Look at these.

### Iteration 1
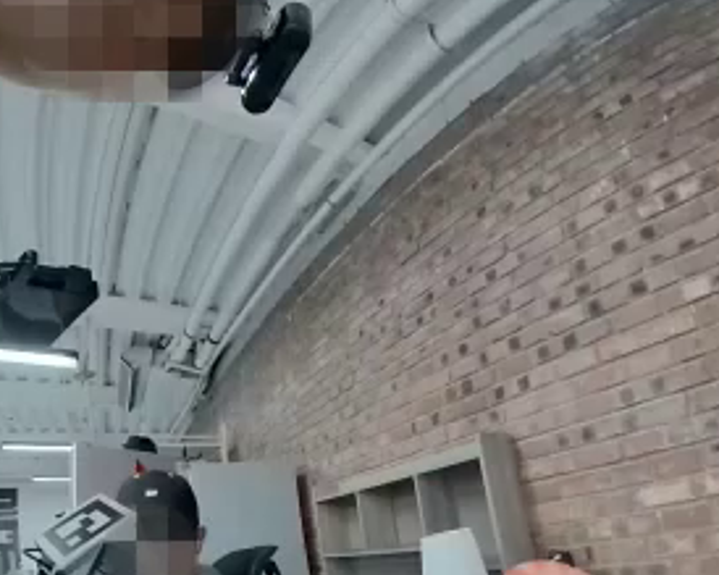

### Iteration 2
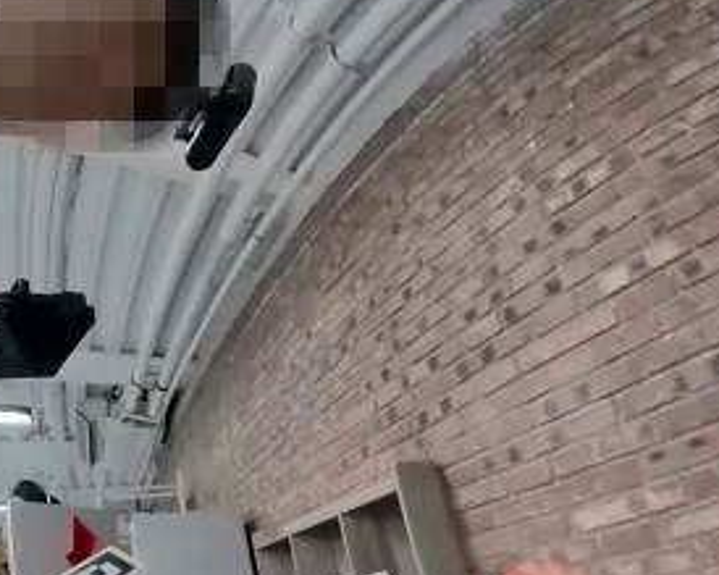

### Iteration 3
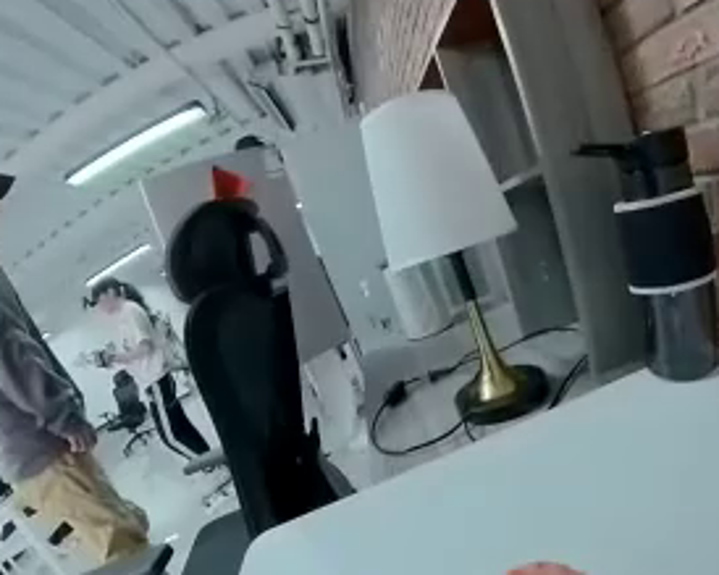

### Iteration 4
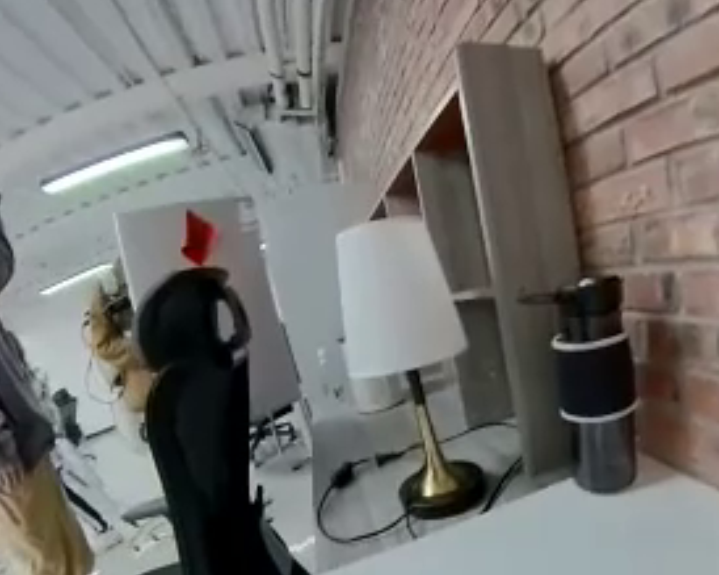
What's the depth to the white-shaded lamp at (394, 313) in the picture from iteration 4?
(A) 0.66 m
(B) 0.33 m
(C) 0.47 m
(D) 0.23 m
(C) 0.47 m
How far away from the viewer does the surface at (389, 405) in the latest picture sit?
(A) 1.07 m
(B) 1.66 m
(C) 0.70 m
(A) 1.07 m
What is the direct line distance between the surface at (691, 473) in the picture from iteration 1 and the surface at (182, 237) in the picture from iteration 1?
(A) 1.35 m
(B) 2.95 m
(B) 2.95 m
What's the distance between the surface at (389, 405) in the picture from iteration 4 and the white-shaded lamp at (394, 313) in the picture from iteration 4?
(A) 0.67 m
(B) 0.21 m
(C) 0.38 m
(A) 0.67 m
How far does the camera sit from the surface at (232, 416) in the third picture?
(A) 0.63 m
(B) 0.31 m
(A) 0.63 m
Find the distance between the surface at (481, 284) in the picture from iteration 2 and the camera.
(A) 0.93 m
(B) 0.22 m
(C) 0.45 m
(A) 0.93 m
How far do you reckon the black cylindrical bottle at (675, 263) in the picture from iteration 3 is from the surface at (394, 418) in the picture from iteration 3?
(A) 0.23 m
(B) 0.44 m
(B) 0.44 m
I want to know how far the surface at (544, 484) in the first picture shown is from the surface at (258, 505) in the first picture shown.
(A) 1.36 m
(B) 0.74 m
(A) 1.36 m
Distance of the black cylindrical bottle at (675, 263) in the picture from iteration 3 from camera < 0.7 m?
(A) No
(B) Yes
(B) Yes
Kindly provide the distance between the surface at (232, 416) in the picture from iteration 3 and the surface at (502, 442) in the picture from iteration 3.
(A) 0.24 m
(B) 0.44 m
(B) 0.44 m
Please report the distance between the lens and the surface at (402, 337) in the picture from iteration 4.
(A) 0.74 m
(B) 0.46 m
(B) 0.46 m
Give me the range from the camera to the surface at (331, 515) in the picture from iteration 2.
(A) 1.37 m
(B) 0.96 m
(B) 0.96 m
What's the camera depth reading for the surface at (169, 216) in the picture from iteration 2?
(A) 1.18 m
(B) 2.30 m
(B) 2.30 m
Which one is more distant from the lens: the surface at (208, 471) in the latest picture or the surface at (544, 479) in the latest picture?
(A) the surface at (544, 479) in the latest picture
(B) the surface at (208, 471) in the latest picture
(B) the surface at (208, 471) in the latest picture
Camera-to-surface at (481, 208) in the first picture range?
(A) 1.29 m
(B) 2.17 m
(A) 1.29 m
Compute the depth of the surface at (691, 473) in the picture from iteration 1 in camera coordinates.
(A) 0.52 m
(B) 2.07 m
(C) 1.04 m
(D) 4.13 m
(A) 0.52 m
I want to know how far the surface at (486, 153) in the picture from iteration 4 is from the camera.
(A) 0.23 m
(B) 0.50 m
(B) 0.50 m
